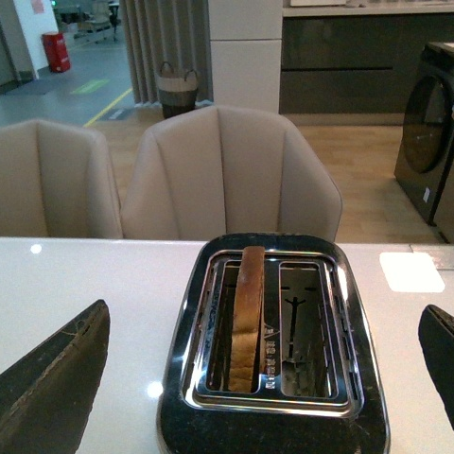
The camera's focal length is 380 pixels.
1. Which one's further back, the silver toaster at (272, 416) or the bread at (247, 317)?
the bread
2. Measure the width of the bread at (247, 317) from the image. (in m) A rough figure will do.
0.02m
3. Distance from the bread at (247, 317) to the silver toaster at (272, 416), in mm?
67mm
